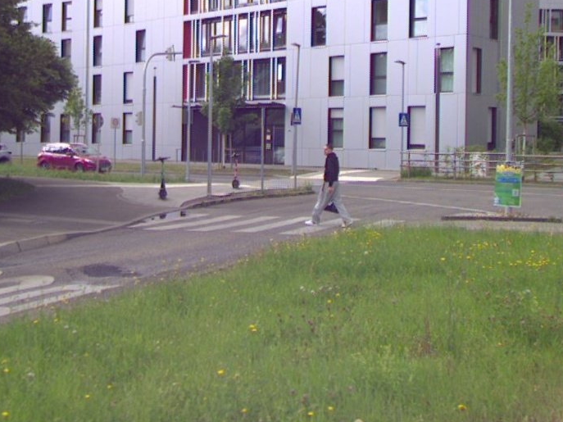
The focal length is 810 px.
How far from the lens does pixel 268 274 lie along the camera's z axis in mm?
8412

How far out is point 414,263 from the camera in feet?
29.5

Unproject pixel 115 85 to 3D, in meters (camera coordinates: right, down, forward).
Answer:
(-11.89, -8.66, 57.29)

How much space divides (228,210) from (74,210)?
413 cm

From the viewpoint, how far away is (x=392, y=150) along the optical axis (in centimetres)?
4424

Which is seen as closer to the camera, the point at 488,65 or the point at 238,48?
the point at 488,65

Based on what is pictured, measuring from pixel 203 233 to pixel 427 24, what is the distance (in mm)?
31331

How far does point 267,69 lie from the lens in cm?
5126

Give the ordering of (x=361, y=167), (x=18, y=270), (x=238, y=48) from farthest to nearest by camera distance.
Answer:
1. (x=238, y=48)
2. (x=361, y=167)
3. (x=18, y=270)

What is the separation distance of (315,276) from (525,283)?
1934mm

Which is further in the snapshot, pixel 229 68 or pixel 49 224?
pixel 229 68

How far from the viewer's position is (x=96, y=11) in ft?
193

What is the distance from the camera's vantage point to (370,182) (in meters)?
33.3

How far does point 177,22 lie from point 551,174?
26.7 m

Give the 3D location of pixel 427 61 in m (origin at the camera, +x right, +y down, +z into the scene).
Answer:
(7.25, -7.35, 42.83)

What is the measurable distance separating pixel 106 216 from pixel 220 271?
1029 cm

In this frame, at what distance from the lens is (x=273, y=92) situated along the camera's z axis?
48.9 metres

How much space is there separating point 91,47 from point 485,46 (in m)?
29.3

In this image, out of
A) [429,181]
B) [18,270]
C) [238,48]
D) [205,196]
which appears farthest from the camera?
[238,48]

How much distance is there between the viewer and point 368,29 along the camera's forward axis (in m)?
44.7

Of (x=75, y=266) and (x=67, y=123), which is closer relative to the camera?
(x=75, y=266)

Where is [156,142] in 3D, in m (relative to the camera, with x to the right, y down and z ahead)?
(-8.58, -4.49, 55.03)

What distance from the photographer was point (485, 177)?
34586 mm
